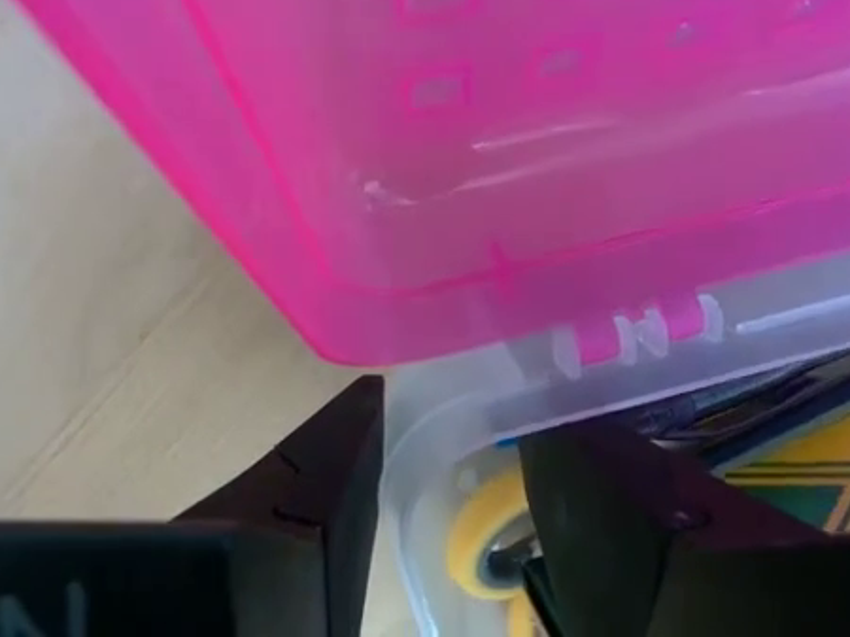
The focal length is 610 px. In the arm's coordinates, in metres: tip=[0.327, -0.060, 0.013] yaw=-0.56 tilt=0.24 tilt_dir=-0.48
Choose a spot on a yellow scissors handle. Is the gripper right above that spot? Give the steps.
Yellow scissors handle: pixel (465, 528)
Going straight down, the gripper lands at: (454, 410)
Error right in the picture ≈ 0.001 m
Error up in the picture ≈ -0.023 m
Picture right, in the arm's axes = (cos(yaw), sin(yaw)) = (cos(-0.56), sin(-0.56)) = (0.847, -0.531)
Picture up, in the arm's axes = (-sin(yaw), cos(yaw)) = (0.531, 0.847)
Move = error right * picture right + error up * picture up = 0.001 * (0.847, -0.531) + (-0.023) * (0.531, 0.847) = (-0.011, -0.020) m
Goal = tip + move = (0.327, -0.060) + (-0.011, -0.020) = (0.316, -0.080) m
Length of the move = sqrt((-0.011)^2 + (-0.020)^2) = 0.023 m
Lined up (within 0.02 m)? 0.023 >= 0.02, so no
